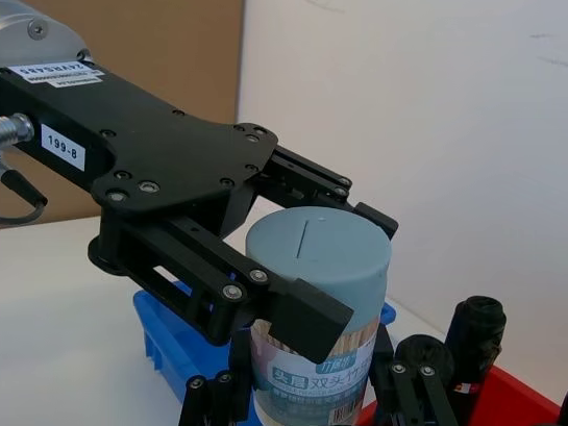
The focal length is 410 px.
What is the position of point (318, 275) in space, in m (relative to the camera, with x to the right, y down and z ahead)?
(0.009, 0.017, 0.110)

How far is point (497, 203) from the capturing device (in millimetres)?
455

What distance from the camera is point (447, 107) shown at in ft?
1.592

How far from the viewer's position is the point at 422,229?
0.543 metres

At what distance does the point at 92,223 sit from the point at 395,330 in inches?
20.30

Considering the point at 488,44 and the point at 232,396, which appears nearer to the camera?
the point at 232,396

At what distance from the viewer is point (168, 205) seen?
11.4 cm

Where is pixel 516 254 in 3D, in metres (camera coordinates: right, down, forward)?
(0.260, 0.047, 0.446)

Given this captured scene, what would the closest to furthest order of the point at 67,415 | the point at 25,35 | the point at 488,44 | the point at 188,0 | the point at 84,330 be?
the point at 25,35
the point at 67,415
the point at 488,44
the point at 84,330
the point at 188,0

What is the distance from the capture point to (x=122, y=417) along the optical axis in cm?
38.1

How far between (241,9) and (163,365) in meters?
0.640

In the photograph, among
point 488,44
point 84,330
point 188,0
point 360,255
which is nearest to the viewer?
point 360,255

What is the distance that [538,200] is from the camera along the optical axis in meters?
0.419

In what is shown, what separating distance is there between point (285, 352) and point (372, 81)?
0.513 m

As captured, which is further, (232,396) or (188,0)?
(188,0)

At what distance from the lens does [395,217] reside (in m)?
0.575

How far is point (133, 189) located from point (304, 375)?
0.075 m

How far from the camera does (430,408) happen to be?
122mm

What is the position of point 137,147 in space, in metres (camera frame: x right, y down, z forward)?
(-0.047, -0.021, 0.133)

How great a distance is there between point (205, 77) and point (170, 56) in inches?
3.05

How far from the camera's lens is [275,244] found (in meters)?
0.123

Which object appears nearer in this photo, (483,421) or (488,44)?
(483,421)

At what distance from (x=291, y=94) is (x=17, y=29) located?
588 millimetres
